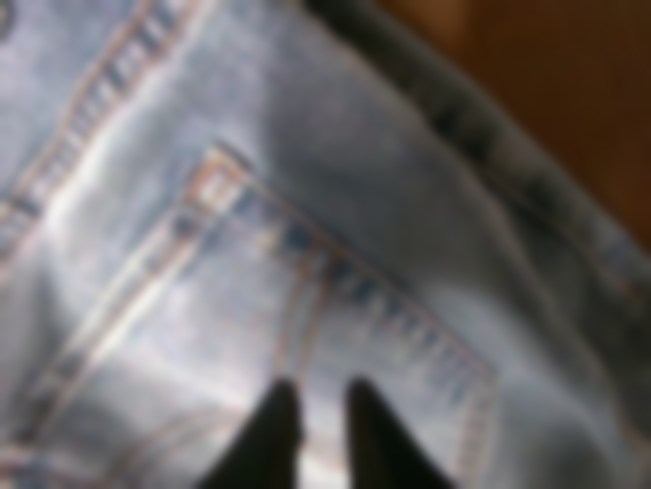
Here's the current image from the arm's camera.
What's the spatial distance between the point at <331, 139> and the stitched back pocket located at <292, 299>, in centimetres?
About 4.4 centimeters, straight-line.

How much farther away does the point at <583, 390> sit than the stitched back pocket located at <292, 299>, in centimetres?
The point at <583, 390> is farther by 2.9 centimeters.

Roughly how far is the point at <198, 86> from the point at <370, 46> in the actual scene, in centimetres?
Somewhere around 5.7 centimeters.

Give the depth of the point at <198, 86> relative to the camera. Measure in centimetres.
Somewhere near 9.1 centimeters.

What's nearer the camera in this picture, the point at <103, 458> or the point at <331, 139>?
The point at <331, 139> sits closer.

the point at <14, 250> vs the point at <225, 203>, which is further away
That would be the point at <14, 250>.

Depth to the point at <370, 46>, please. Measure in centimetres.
The depth is 12.5 centimeters.

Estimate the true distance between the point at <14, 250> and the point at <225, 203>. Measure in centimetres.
I'd say 7.9 centimeters.

